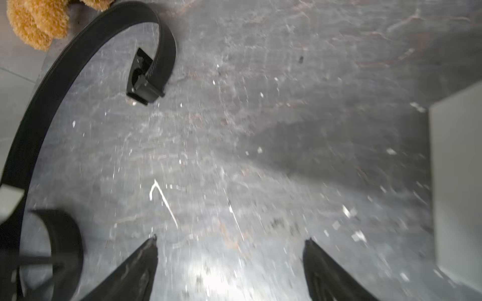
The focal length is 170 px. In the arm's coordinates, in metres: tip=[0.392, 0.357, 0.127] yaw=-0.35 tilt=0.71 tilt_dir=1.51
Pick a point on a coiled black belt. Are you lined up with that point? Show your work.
Coiled black belt: pixel (149, 74)
Where the gripper would land, going straight down: (257, 217)
Error right in the image ≈ -0.133 m
Error up in the image ≈ 0.170 m
Image right, in the arm's axes = (cos(yaw), sin(yaw)) = (cos(-0.35), sin(-0.35)) = (0.939, -0.343)
Image up, in the arm's axes = (-sin(yaw), cos(yaw)) = (0.343, 0.939)
Move = error right × image right + error up × image up = -0.133 × (0.939, -0.343) + 0.170 × (0.343, 0.939) = (-0.067, 0.205) m
Target = tip + move = (0.392, 0.357) + (-0.067, 0.205) = (0.325, 0.562) m
Distance to move = √((-0.067)² + 0.205²) = 0.216 m
Lined up (within 0.02 m)? 0.216 ≥ 0.02, so no
